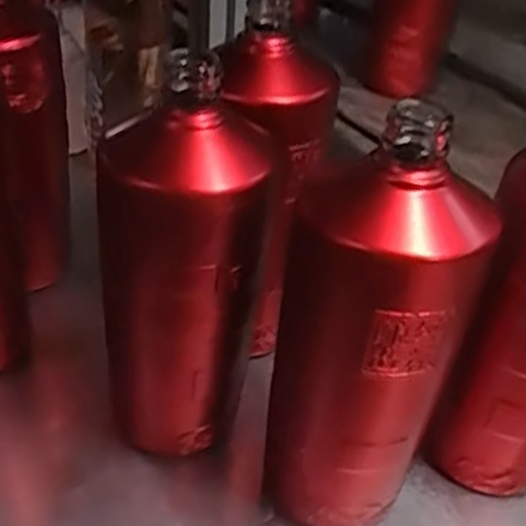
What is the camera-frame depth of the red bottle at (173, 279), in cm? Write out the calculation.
Edges: (183, 50), (183, 457)
True size across the view ≈ 20.8 cm
Apparent size = 457 - 50 = 407 px
Focal length ≈ 750 px
Depth = focal length * true size / apparent size = 750 * 20.8 / 407 = 38.3 cm
